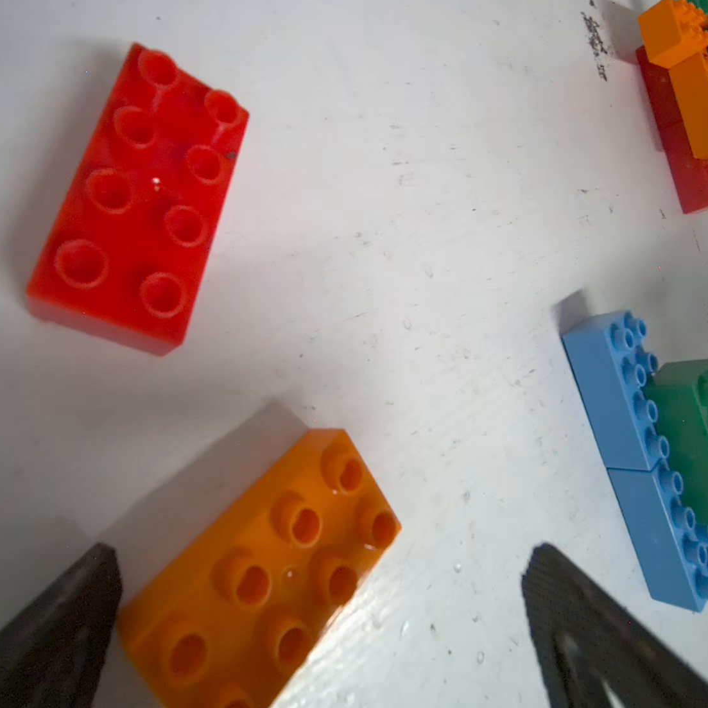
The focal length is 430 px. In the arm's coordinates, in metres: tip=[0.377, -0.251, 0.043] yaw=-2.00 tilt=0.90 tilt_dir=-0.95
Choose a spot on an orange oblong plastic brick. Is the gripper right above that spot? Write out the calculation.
Orange oblong plastic brick: at (226, 621)
Where the gripper would land: (303, 557)
Error right in the image ~ -0.018 m
Error up in the image ~ -0.009 m
Image right, in the arm's axes = (cos(yaw), sin(yaw)) = (cos(-2.00), sin(-2.00)) = (-0.416, -0.909)
Image up, in the arm's axes = (-sin(yaw), cos(yaw)) = (0.909, -0.416)
Move = error right * image right + error up * image up = -0.018 * (-0.416, -0.909) + (-0.009) * (0.909, -0.416) = (-0.001, 0.020) m
Target = tip + move = (0.377, -0.251) + (-0.001, 0.020) = (0.376, -0.231) m
Distance to move = sqrt((-0.001)**2 + 0.020**2) = 0.02002 m
Lined up (within 0.02 m)? 0.02002 >= 0.02, so no
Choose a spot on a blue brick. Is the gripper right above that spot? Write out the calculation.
Blue brick: at (679, 561)
Where the gripper would land: (303, 557)
Error right in the image ~ 0.191 m
Error up in the image ~ -0.024 m
Image right, in the arm's axes = (cos(yaw), sin(yaw)) = (cos(-2.00), sin(-2.00)) = (-0.416, -0.909)
Image up, in the arm's axes = (-sin(yaw), cos(yaw)) = (0.909, -0.416)
Move = error right * image right + error up * image up = 0.191 * (-0.416, -0.909) + (-0.024) * (0.909, -0.416) = (-0.101, -0.164) m
Target = tip + move = (0.377, -0.251) + (-0.101, -0.164) = (0.276, -0.415) m
Distance to move = sqrt((-0.101)**2 + (-0.164)**2) = 0.193 m
Lined up (within 0.02 m)? 0.193 >= 0.02, so no
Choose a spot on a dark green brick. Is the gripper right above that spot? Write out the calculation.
Dark green brick: at (701, 420)
Where the gripper would land: (303, 557)
Error right in the image ~ 0.185 m
Error up in the image ~ 0.033 m
Image right, in the arm's axes = (cos(yaw), sin(yaw)) = (cos(-2.00), sin(-2.00)) = (-0.416, -0.909)
Image up, in the arm's axes = (-sin(yaw), cos(yaw)) = (0.909, -0.416)
Move = error right * image right + error up * image up = 0.185 * (-0.416, -0.909) + 0.033 * (0.909, -0.416) = (-0.047, -0.182) m
Target = tip + move = (0.377, -0.251) + (-0.047, -0.182) = (0.330, -0.433) m
Distance to move = sqrt((-0.047)**2 + (-0.182)**2) = 0.188 m
Lined up (within 0.02 m)? 0.188 >= 0.02, so no
